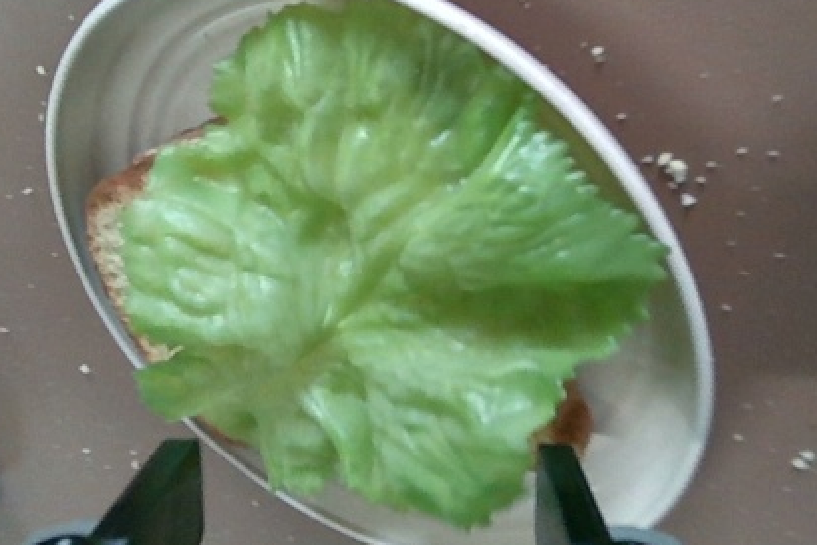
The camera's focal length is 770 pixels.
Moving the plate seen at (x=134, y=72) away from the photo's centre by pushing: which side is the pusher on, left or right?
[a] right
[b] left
[a] right
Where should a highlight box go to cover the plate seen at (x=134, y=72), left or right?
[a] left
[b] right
[a] left
